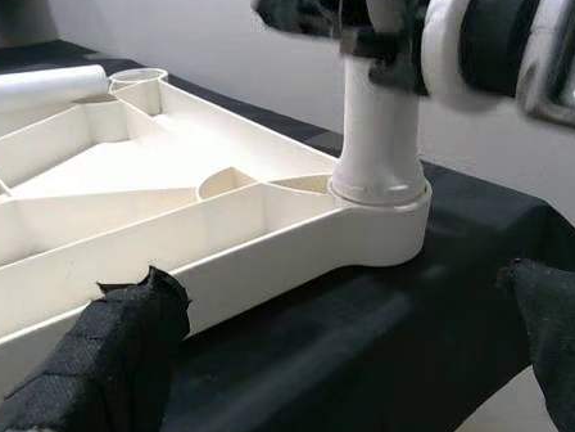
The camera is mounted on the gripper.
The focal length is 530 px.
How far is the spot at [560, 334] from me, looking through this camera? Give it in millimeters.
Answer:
81 millimeters
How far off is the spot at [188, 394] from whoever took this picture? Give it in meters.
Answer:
0.228 meters
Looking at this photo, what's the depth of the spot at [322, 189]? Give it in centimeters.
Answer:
32.9 centimeters
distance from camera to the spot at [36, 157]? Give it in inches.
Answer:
17.1 inches
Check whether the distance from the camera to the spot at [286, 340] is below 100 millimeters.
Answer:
nope
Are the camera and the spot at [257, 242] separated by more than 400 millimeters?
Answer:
nope
